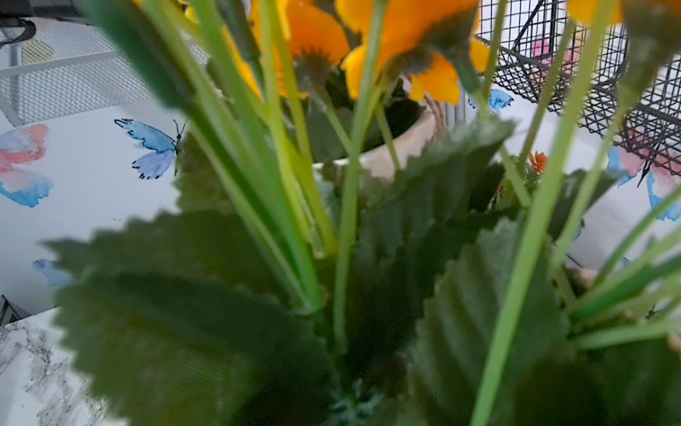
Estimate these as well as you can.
Who's closer to the camera, the surface at (50,71) or the surface at (0,214)? The surface at (50,71) sits closer.
Not the pixel distance, the real one: how far is the surface at (2,248) from the surface at (50,71)? No need to be exact. About 32 centimeters apart.
Depth estimate for the surface at (34,148), please. No need to be exact. It's roughly 70 centimeters from the lens.
